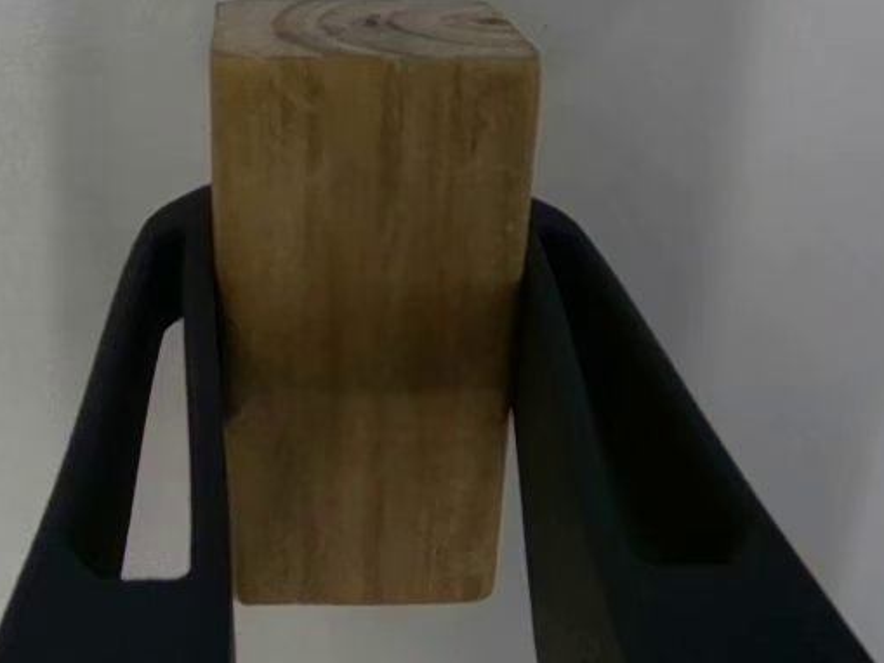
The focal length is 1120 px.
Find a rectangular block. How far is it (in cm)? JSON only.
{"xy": [374, 89], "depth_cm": 9.8}
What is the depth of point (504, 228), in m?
0.104
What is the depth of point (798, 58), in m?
0.133
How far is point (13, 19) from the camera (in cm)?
12.7
